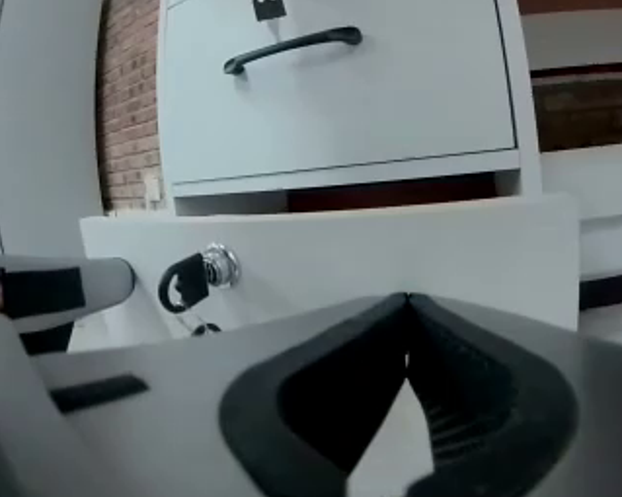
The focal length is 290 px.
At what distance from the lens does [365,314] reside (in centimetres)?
10.0

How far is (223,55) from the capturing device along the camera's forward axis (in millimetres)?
216

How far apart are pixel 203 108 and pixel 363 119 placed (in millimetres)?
148

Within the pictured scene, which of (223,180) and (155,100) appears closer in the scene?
(223,180)

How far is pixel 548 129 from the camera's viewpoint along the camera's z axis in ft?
1.651

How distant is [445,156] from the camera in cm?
16.1

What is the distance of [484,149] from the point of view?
14.7 centimetres

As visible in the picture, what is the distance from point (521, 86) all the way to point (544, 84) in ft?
1.969

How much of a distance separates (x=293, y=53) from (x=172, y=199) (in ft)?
0.603

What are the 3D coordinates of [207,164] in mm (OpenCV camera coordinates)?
(-92, -67, 256)

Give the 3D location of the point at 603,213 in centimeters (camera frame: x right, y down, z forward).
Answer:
(55.8, -2.6, 39.7)

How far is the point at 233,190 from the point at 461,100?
0.625 feet

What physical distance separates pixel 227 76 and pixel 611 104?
2.676 ft

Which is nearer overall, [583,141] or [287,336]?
[287,336]

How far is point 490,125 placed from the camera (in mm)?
140

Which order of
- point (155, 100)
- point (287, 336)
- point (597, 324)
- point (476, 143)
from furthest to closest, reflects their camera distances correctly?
point (155, 100) > point (597, 324) > point (476, 143) > point (287, 336)

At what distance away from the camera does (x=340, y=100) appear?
0.593 ft

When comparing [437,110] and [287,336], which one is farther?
[437,110]

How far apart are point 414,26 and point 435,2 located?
21 mm

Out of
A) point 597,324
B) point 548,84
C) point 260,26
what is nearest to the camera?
point 260,26

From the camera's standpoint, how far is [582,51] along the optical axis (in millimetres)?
309

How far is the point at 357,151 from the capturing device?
0.613 ft

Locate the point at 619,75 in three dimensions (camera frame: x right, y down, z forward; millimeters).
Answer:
(713, -365, 356)
